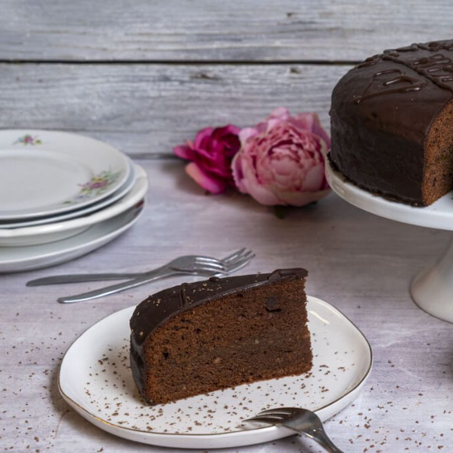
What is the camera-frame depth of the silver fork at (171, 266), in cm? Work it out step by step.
Edges: (26, 285), (254, 256)
Actual span across the line of sight ≈ 17.0 cm
Apparent span = √((254 − 26)² + (285 − 256)²) = 230 px
Focal length ≈ 1950 px
Depth = focal length × actual span ÷ apparent span = 1950 × 17.0 ÷ 230 = 144.1 cm
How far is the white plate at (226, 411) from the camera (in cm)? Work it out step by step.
Edges: (57, 386), (372, 364)
Actual span across the line of sight ≈ 20.6 cm
Apparent span = √((372 − 57)² + (386 − 364)²) = 316 px
Depth = focal length × actual span ÷ apparent span = 1950 × 20.6 ÷ 316 = 127.1 cm
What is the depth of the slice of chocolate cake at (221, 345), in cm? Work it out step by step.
Edges: (129, 353), (307, 315)
Actual span across the line of sight ≈ 11.9 cm
Apparent span = √((307 − 129)² + (353 − 315)²) = 182 px
Depth = focal length × actual span ÷ apparent span = 1950 × 11.9 ÷ 182 = 127.5 cm
